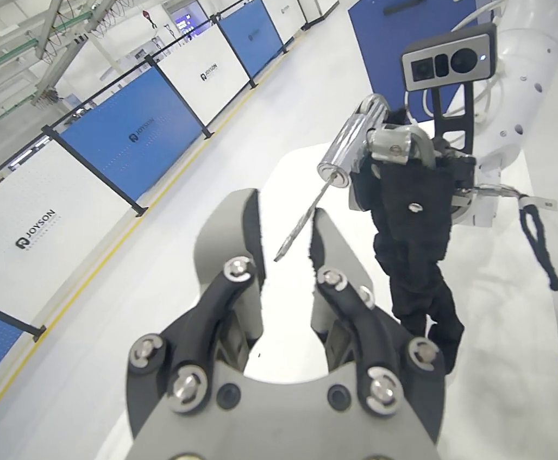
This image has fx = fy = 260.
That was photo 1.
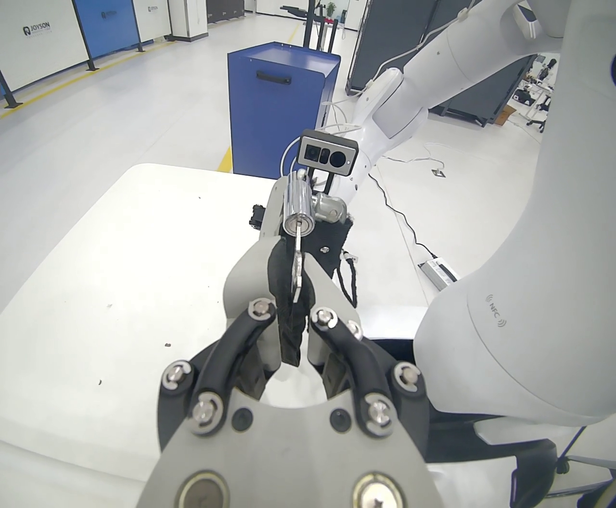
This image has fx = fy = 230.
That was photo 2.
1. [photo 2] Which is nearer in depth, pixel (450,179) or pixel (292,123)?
pixel (292,123)
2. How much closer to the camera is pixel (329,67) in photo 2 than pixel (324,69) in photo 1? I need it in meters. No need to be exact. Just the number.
2.1
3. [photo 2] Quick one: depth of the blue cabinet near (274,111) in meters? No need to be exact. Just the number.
1.0
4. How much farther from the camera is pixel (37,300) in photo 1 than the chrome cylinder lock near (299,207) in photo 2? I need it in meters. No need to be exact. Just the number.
2.1
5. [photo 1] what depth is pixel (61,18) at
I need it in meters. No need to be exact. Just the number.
3.6
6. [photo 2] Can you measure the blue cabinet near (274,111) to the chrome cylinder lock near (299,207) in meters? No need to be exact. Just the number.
1.0
